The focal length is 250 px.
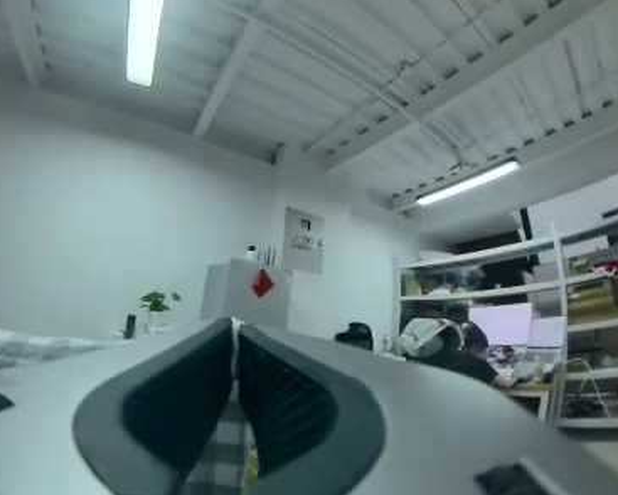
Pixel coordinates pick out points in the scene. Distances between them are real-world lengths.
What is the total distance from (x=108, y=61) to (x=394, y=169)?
10.413ft

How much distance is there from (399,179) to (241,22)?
104.16 inches

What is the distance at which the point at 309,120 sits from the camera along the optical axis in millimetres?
2171

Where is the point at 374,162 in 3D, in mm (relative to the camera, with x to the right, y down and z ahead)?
(782, -943, 2865)

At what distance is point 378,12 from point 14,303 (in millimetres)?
3131

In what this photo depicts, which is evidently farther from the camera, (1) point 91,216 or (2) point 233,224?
(2) point 233,224

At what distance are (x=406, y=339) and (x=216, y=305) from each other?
1203 mm

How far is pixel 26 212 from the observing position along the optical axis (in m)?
1.101

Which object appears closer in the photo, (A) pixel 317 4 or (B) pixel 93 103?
(A) pixel 317 4

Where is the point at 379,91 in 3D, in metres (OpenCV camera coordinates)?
(0.537, -1.024, 1.565)

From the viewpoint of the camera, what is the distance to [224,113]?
6.644 feet

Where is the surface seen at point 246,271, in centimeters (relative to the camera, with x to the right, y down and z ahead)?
(-40.7, 17.1, 167.0)

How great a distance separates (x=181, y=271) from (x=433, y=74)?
8.151ft

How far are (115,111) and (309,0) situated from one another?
6.094 feet

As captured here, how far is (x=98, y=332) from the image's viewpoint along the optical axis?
1416 millimetres

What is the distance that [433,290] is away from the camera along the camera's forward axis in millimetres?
3428

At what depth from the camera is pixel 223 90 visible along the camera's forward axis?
1523 mm

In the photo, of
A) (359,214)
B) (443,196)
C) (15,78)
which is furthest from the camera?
(359,214)

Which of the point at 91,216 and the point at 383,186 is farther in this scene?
the point at 383,186

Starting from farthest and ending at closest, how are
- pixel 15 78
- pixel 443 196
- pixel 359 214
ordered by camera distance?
pixel 359 214 → pixel 443 196 → pixel 15 78

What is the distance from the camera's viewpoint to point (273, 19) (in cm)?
112.6

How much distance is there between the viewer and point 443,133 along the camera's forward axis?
7.576 feet

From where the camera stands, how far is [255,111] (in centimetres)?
202.9
